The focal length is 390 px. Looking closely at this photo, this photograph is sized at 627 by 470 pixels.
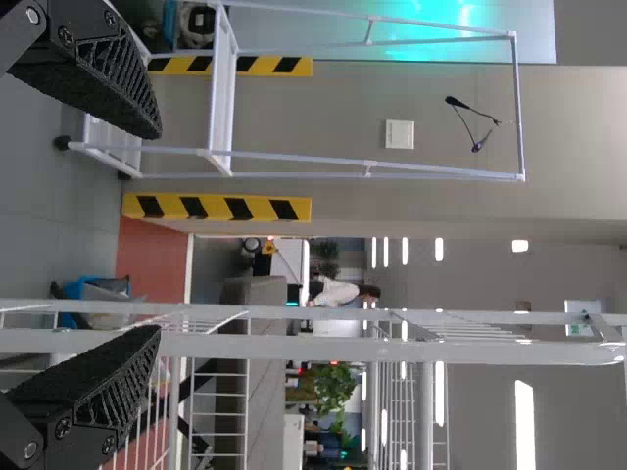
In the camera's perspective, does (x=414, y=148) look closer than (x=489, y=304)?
Yes

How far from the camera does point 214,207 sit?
1.601 metres

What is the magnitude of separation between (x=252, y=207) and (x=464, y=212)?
867mm

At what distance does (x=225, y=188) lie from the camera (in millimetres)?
1615

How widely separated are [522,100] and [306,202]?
1.017 metres

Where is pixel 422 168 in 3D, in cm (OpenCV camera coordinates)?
(39.0, -22.1, 136.5)

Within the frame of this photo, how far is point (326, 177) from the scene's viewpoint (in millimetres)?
1463

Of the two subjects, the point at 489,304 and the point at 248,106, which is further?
the point at 489,304

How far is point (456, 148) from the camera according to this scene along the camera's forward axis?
1595 mm

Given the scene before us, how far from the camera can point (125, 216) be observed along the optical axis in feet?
5.510

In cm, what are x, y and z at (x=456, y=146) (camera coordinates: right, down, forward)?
(59.6, -35.3, 159.7)

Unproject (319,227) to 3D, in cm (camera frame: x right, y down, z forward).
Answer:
(3.4, -1.7, 183.0)

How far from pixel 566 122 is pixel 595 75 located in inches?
9.84

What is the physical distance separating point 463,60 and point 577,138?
57.9cm

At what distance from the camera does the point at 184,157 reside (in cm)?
162.9

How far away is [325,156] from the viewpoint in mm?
1613

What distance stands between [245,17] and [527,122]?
51.96 inches

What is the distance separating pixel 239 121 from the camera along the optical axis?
1649mm

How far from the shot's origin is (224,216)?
5.246 feet

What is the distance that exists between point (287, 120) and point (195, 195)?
0.500m

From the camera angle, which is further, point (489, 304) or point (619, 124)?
point (489, 304)
